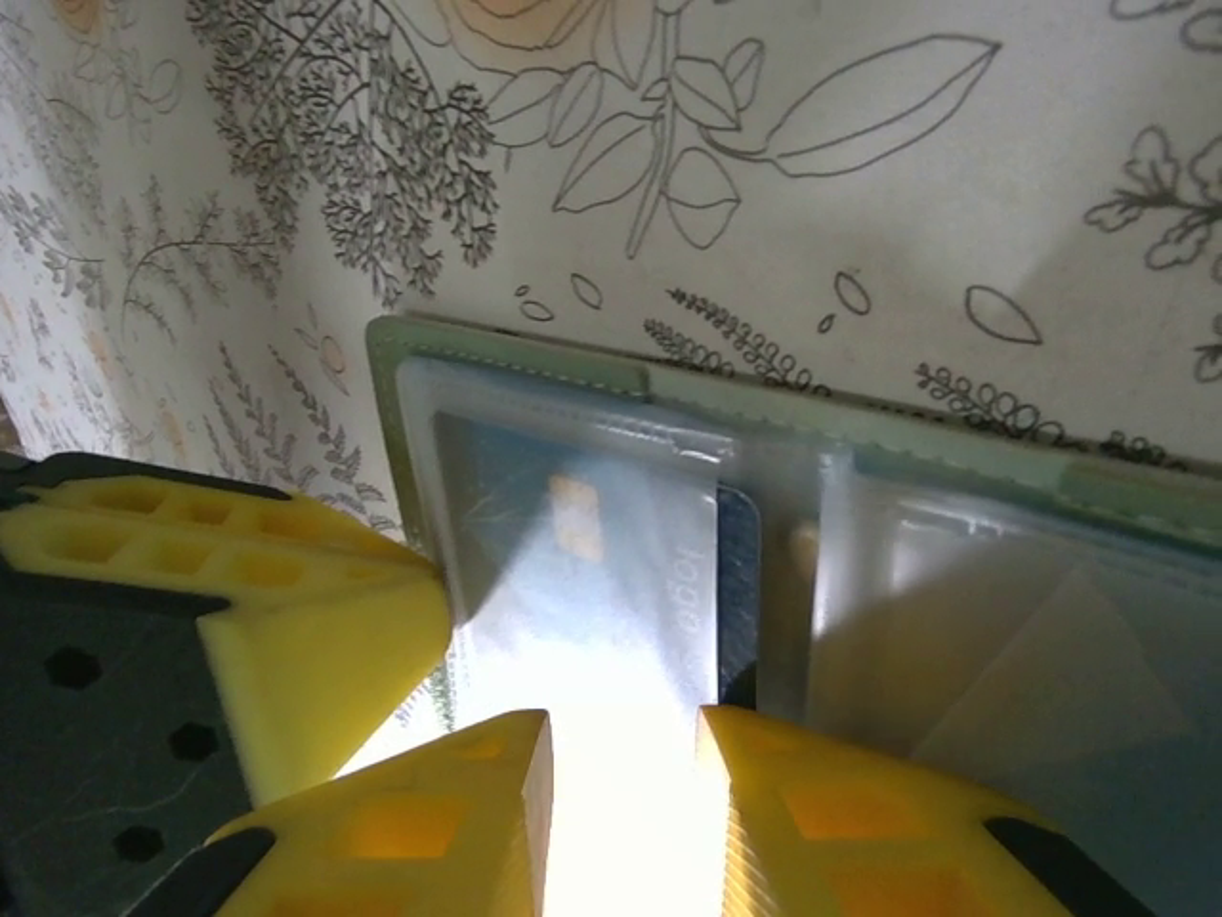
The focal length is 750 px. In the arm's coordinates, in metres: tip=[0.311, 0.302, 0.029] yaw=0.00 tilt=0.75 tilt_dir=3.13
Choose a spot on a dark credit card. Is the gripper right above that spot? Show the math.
Dark credit card: pixel (737, 621)
Where the gripper would land: (674, 701)
Error right in the picture ≈ 0.009 m
Error up in the picture ≈ 0.018 m
Picture right, in the arm's axes = (cos(yaw), sin(yaw)) = (cos(0.00), sin(0.00)) = (1.000, 0.000)
Picture up, in the arm's axes = (-sin(yaw), cos(yaw)) = (0.000, 1.000)
Move = error right · picture right + error up · picture up = 0.009 · (1.000, 0.000) + 0.018 · (0.000, 1.000) = (0.009, 0.018) m
Target = tip + move = (0.311, 0.302) + (0.009, 0.018) = (0.320, 0.320) m
Distance to move = √(0.009² + 0.018²) = 0.02012 m
Lined up (within 0.02 m)? 0.02012 ≥ 0.02, so no
